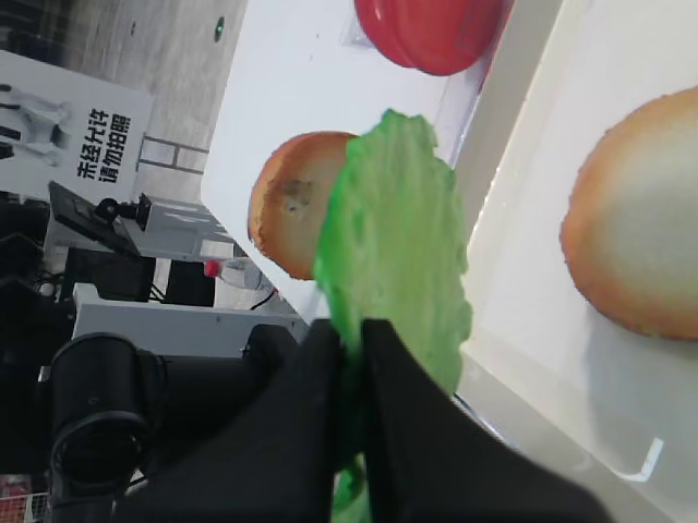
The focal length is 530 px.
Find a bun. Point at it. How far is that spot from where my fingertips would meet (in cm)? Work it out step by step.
Where the fingertips would meet: pixel (350, 353), depth ≈ 12.2 cm
Bun: pixel (628, 239), depth ≈ 20.4 cm
Ahead = object depth - fingertip depth = 20.4 - 12.2 = 8.2 cm
Right of the fingertips ≈ 10.6 cm
Down from the fingertips ≈ -2.7 cm
Distance = √(ahead² + right² + down²) = √(8.2² + 10.6² + (-2.7)²) = 13.7 cm
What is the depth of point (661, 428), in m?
0.206
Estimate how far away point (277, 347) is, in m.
0.456
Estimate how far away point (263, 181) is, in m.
0.298
